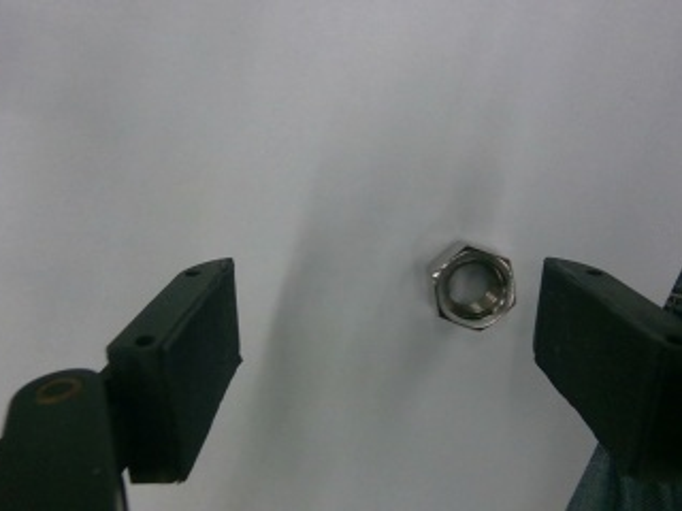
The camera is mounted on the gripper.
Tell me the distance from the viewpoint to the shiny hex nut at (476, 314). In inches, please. 4.9
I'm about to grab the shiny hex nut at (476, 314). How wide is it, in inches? 0.9
